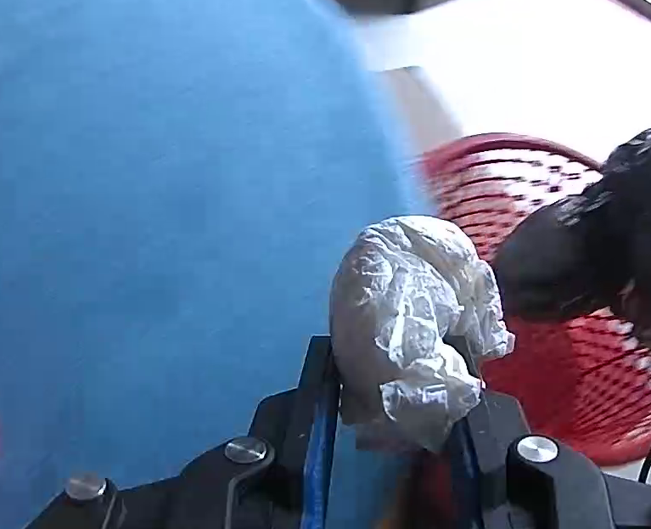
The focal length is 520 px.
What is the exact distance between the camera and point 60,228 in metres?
0.202

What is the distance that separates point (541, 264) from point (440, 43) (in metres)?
1.248

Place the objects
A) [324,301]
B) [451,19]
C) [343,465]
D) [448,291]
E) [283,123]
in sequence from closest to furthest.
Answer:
[448,291] < [343,465] < [324,301] < [283,123] < [451,19]

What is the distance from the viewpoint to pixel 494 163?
36.5 cm

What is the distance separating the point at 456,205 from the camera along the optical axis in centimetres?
36.9

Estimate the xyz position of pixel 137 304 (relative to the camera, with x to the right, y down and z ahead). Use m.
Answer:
(-0.072, 0.016, 0.190)

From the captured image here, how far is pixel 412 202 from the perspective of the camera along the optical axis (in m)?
0.231

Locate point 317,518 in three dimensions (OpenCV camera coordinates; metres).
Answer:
(-0.002, 0.040, 0.076)

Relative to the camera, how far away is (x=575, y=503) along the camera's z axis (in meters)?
0.063

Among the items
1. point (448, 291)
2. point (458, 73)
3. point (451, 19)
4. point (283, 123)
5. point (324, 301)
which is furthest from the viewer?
point (451, 19)

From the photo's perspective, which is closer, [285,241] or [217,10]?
[285,241]

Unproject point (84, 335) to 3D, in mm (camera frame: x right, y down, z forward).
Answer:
(-91, 28, 181)

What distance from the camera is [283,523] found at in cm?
7.1

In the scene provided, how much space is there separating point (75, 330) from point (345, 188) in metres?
0.130

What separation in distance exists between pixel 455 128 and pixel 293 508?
1.600ft

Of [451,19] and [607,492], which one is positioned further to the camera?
[451,19]

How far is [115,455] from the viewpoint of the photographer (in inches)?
6.33

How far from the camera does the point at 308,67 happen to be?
26.9 cm

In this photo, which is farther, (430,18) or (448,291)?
(430,18)

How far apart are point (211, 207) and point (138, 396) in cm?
8.5

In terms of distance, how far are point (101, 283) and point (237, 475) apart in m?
0.140

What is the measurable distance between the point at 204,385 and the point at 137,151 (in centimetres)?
11.4

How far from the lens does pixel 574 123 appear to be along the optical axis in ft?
3.915
